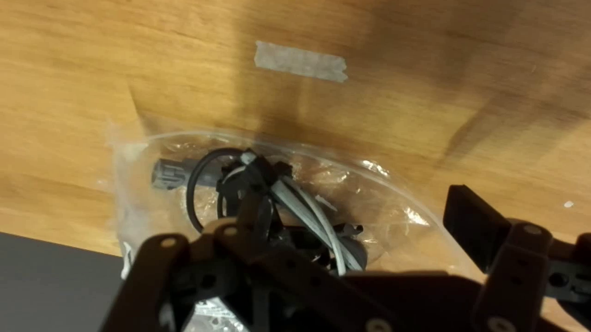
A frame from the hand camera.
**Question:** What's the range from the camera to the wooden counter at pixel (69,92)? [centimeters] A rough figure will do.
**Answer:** 18 cm

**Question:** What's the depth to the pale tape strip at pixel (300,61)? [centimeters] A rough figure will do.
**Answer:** 14 cm

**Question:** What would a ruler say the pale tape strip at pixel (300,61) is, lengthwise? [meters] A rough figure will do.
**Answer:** 0.04 m

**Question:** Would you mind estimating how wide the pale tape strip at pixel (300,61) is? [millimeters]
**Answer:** 12 mm

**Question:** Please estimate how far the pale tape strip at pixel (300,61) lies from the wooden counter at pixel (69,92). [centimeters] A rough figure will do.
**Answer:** 13 cm

